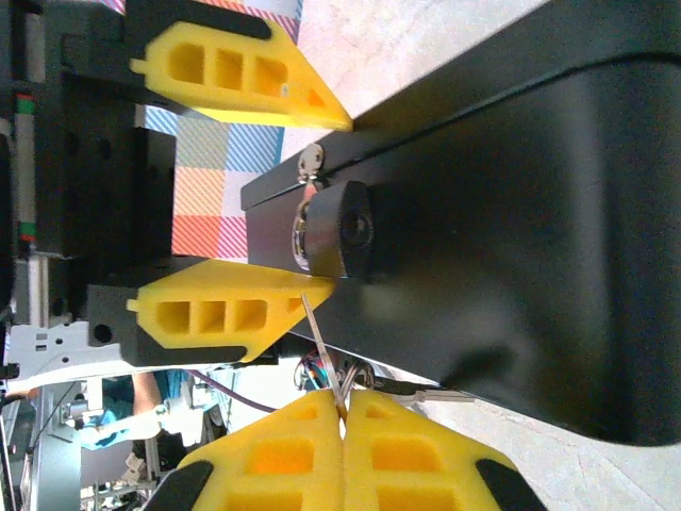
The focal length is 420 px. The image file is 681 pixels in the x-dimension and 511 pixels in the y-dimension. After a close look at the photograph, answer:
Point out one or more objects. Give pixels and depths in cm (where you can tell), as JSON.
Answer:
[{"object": "padlock", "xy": [343, 228], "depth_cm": 13.0}, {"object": "silver key", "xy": [320, 341]}]

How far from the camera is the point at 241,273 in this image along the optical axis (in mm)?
154

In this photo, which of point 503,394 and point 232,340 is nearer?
point 503,394

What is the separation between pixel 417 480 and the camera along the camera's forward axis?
0.06m

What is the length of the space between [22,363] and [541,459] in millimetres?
424

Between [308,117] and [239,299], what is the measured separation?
0.201 feet

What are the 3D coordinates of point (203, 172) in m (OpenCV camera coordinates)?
(-0.230, -0.147, 0.729)

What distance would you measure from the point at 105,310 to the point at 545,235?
0.393 ft

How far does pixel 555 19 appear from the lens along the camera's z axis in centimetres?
7.9

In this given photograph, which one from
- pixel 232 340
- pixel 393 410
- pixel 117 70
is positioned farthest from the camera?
pixel 232 340

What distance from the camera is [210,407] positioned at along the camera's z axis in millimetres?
1309

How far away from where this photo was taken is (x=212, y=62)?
117 millimetres

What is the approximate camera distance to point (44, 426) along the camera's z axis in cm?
88.1

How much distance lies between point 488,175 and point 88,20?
108 mm

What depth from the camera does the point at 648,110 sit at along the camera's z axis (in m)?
0.07

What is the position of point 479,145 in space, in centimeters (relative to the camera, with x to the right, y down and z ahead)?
(3.4, -2.6, 9.8)

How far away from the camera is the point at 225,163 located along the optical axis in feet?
2.42

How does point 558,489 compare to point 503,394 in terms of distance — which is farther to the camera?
point 558,489
